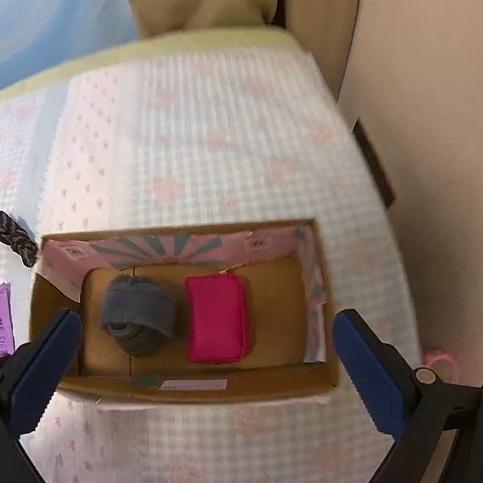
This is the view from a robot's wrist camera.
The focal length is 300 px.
the on-screen vertical direction for getting the dark scrunchie to the cardboard box at column 320, row 386 is down
In this photo, the way the dark scrunchie must go, left or right, to reach the cardboard box at column 320, row 386 is right.
For the flat magenta pouch to get to the dark scrunchie, it must be dragged across the image to the left.
